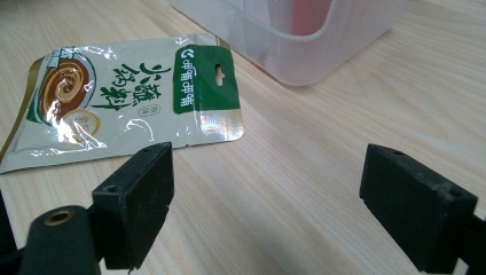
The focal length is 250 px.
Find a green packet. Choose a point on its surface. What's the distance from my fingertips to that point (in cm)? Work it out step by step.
Where the fingertips would meet: at (262, 152), depth ~ 11.2 cm
Green packet: at (131, 96), depth ~ 19.6 cm
Ahead = object depth - fingertip depth = 19.6 - 11.2 = 8.4 cm
Right of the fingertips ~ -9.7 cm
Down from the fingertips ~ -3.9 cm
Distance = sqrt(ahead**2 + right**2 + down**2) = sqrt(8.4**2 + (-9.7)**2 + (-3.9)**2) = 13.4 cm
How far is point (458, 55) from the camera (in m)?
0.197
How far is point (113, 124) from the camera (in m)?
0.184
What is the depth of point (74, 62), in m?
0.207
